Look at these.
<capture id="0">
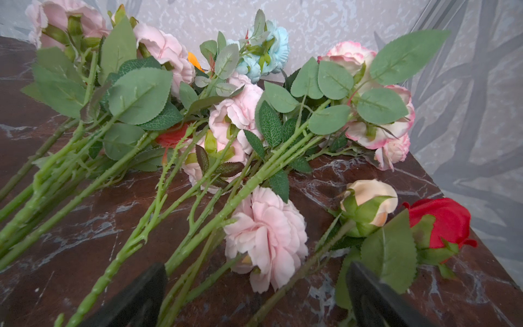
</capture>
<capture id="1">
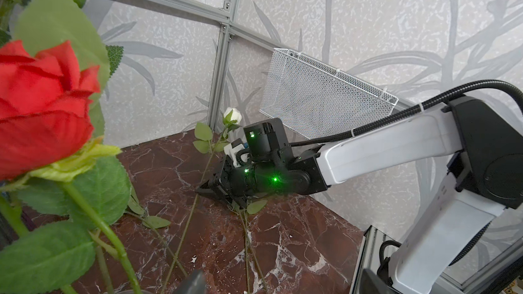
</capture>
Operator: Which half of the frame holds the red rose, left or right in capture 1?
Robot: left
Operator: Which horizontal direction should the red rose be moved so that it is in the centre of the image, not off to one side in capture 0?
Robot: left
